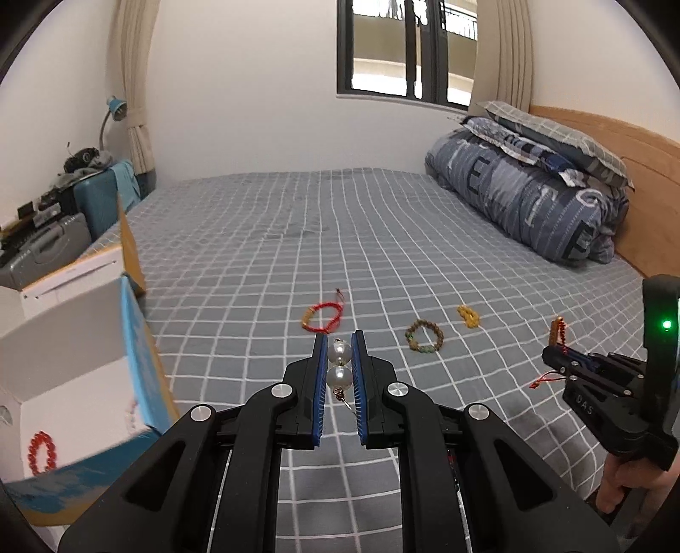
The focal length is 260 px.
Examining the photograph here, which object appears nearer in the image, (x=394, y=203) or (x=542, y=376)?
(x=542, y=376)

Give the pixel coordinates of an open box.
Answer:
[85,374]

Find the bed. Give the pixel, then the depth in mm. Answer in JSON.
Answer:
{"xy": [298, 238], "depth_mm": 674}

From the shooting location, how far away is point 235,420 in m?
0.066

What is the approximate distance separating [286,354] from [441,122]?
131.9cm

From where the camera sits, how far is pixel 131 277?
29.5cm

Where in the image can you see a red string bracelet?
(322,317)

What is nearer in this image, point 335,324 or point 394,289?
point 335,324

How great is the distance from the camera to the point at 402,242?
0.676m

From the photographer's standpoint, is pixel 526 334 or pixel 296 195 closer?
pixel 526 334

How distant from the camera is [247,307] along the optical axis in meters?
0.410

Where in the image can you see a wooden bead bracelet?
(424, 336)

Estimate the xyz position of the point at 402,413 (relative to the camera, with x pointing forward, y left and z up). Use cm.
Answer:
(6.8, -1.9, -3.9)

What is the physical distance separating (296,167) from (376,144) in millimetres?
410

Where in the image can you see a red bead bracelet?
(41, 452)

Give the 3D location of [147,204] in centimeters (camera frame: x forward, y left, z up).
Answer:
(89.9, 84.9, 33.3)

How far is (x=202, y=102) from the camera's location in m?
0.923

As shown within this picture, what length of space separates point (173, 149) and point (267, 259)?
1023mm

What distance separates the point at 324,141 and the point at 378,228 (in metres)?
0.654

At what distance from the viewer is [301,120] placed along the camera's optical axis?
1.055 meters

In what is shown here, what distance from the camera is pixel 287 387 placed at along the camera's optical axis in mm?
77

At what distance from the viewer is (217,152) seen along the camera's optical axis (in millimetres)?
1078

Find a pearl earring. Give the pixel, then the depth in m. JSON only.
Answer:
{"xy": [339, 365], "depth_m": 0.117}
